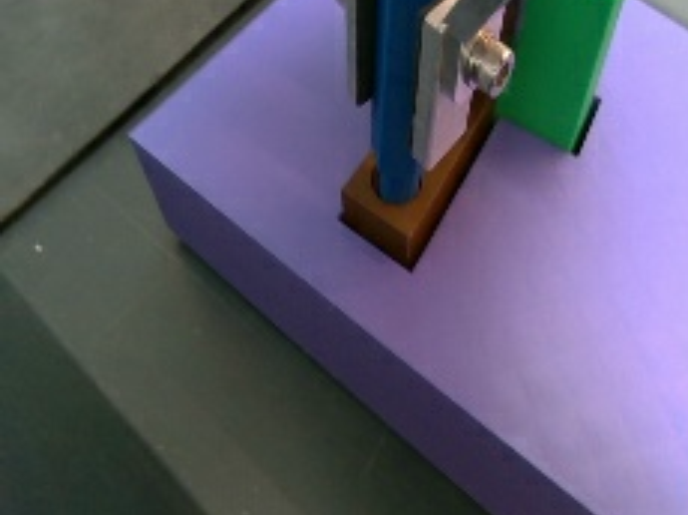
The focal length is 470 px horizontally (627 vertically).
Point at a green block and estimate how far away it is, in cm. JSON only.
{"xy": [569, 10], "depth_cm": 16.4}
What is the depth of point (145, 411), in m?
0.197
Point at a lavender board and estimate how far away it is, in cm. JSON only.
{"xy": [560, 345], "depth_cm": 15.1}
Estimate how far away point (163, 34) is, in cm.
30.3
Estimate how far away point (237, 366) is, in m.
0.207
